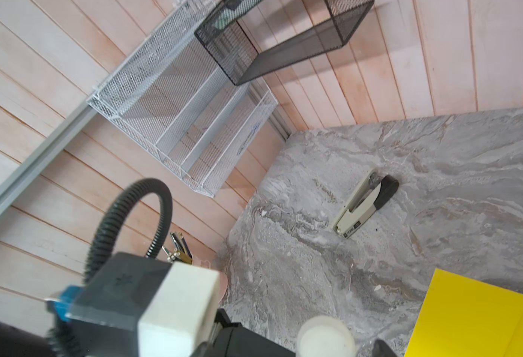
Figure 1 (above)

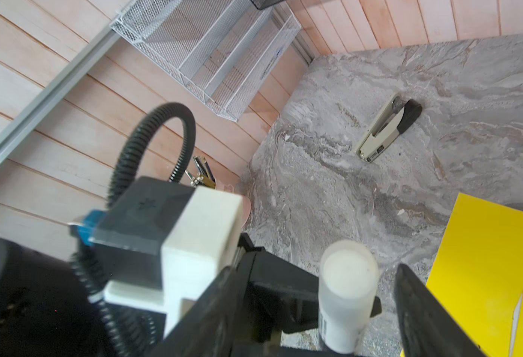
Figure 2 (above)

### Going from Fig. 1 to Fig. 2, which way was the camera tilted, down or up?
Down.

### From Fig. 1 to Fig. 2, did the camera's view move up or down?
Down.

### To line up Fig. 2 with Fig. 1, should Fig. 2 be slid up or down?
Down.

